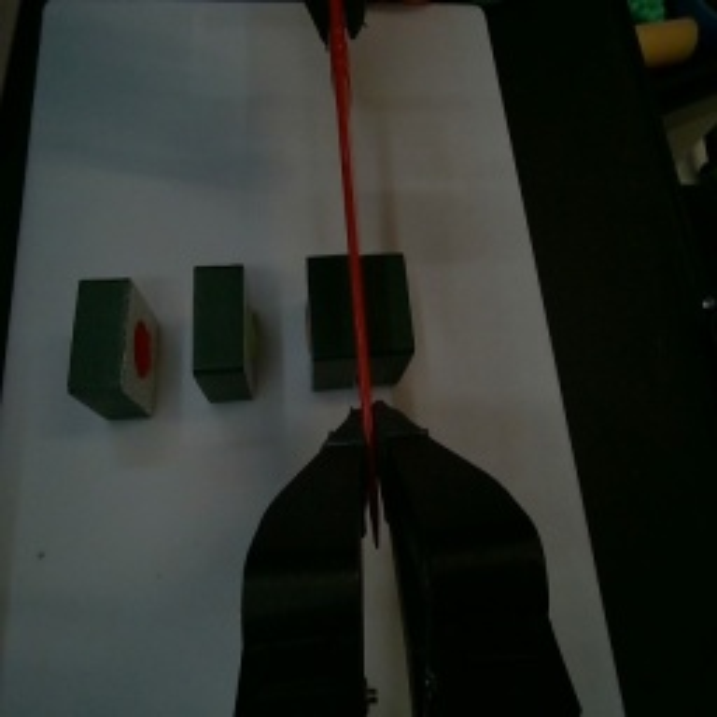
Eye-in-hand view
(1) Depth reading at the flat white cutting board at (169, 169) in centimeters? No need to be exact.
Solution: Roughly 23 cm.
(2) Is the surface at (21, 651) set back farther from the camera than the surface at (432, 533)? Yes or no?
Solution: Yes
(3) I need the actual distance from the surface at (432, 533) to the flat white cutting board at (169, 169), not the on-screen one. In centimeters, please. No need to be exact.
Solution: Close to 22 cm.
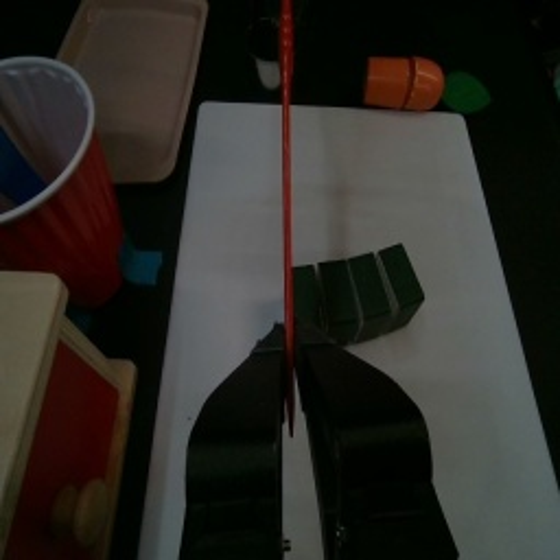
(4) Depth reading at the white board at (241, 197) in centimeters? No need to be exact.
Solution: Roughly 30 cm.
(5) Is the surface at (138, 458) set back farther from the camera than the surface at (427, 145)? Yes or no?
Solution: No
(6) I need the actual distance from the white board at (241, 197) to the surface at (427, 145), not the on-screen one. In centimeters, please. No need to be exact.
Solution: Close to 18 cm.
